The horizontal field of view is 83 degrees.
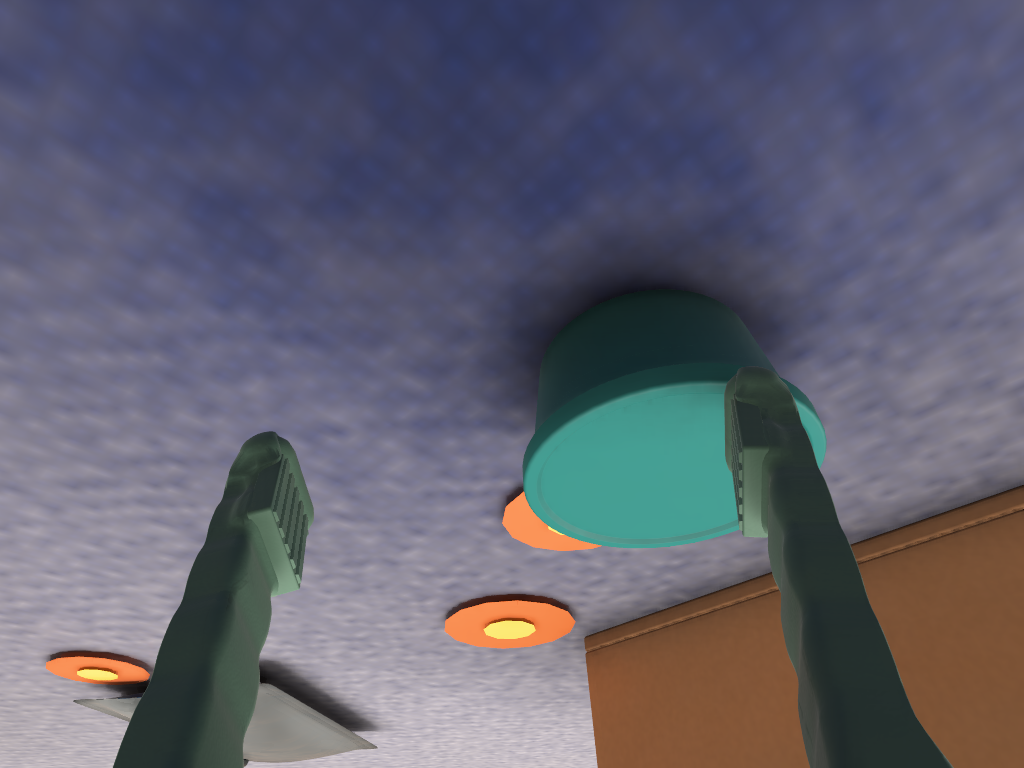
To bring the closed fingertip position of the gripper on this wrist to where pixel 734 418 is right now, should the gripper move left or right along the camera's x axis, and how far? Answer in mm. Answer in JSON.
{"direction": "right", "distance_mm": 57}

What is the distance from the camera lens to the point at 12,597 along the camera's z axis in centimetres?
42.8

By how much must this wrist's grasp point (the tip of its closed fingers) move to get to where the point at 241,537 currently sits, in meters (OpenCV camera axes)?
(-0.061, 0.016, -0.042)

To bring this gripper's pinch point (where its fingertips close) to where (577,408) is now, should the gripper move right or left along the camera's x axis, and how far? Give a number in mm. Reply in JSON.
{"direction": "right", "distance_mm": 23}

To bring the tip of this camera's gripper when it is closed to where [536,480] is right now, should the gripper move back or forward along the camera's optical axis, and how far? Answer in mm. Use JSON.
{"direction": "forward", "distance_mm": 47}

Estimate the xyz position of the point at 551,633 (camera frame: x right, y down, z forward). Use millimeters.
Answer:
(34, 215, 502)

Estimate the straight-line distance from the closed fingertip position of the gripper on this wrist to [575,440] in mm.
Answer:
39

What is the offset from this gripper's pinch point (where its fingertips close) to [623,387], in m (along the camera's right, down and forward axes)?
(0.037, -0.018, 0.014)

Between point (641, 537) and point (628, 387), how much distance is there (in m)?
0.103

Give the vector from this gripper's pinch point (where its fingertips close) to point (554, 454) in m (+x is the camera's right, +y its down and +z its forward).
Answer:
(0.016, 0.007, 0.037)

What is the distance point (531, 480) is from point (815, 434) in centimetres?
10.3

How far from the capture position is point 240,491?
0.502 ft

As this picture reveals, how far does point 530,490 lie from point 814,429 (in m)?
0.105

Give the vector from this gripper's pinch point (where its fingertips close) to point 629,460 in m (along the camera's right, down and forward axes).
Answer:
(0.044, 0.010, 0.042)

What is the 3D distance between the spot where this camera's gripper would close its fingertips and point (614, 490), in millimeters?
75

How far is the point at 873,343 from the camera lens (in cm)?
25.9

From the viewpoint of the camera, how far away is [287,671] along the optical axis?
57.6cm

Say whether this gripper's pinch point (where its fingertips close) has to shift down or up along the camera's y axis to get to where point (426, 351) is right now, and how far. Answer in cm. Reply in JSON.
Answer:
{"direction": "up", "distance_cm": 3.3}

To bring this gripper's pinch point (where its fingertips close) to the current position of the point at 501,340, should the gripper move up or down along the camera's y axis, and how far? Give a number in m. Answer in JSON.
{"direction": "up", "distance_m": 0.038}

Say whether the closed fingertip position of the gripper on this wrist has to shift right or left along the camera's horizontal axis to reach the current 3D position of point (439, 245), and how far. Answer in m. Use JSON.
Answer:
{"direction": "left", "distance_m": 0.026}
